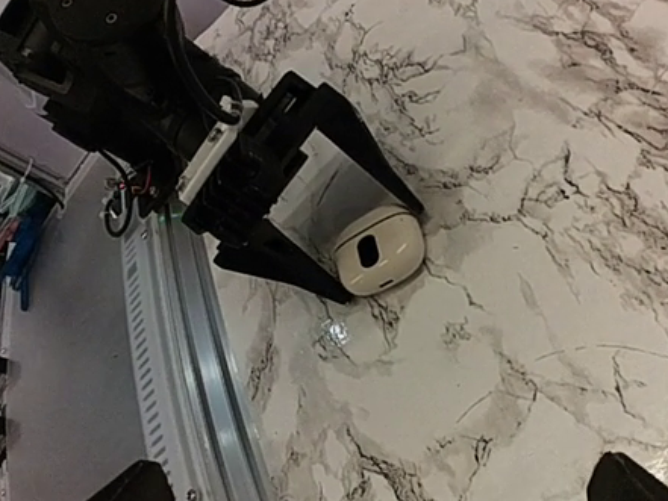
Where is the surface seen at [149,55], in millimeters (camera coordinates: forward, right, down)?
(227, -90, -92)

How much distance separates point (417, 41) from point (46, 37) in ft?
0.837

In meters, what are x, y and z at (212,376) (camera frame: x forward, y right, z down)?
(0.367, -0.089, 0.091)

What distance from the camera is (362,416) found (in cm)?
27.3

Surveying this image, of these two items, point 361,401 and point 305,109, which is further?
point 361,401

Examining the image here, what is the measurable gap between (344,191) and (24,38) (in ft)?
0.758

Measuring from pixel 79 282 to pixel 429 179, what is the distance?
48.6cm

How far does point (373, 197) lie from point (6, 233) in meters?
0.807

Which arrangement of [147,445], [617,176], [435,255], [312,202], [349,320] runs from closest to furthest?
[617,176]
[435,255]
[349,320]
[312,202]
[147,445]

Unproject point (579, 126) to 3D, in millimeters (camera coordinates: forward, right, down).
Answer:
(251, 130, -66)

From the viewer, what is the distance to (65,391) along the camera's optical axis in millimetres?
529

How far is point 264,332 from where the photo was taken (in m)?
0.347

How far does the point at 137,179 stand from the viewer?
0.576m

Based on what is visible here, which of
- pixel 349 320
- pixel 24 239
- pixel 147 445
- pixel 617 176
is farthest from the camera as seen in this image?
pixel 24 239

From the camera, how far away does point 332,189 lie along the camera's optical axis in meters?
0.355

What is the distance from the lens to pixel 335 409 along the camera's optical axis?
28.7 cm

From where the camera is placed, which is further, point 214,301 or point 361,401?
point 214,301

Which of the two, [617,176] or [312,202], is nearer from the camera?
[617,176]

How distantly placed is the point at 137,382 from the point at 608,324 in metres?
0.382

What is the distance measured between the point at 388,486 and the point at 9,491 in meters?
0.611

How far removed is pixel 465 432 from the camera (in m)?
0.232

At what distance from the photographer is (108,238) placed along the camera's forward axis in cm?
58.5

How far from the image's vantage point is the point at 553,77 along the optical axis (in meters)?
0.272
